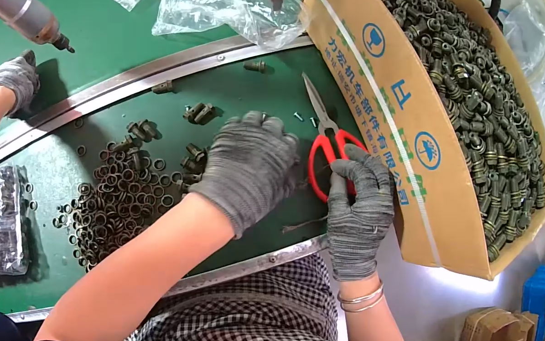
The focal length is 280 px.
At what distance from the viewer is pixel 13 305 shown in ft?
0.814

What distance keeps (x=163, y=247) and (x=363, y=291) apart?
0.719 ft

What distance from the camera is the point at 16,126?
0.300 m

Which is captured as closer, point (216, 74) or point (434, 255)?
point (434, 255)

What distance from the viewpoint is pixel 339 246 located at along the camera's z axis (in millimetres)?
291

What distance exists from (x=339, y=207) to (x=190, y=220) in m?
0.162

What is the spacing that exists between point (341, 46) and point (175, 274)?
30.9 cm

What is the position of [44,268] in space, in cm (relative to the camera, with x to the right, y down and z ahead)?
(-30.4, 13.0, 27.1)

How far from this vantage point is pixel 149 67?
1.121ft

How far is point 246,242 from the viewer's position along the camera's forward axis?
1.122 ft

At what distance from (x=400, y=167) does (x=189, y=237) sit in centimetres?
23.2

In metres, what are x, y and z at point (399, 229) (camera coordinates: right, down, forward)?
(0.166, 0.069, 0.329)

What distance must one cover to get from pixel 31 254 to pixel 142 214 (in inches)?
7.53

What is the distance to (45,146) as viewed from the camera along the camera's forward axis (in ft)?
1.010

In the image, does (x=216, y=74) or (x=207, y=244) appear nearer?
(x=207, y=244)

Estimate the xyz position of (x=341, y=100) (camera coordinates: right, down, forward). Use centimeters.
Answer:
(9.9, -9.7, 37.9)

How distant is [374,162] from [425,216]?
3.23 inches

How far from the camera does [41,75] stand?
1.073ft

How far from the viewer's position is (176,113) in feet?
1.126

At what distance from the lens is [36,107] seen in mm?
312
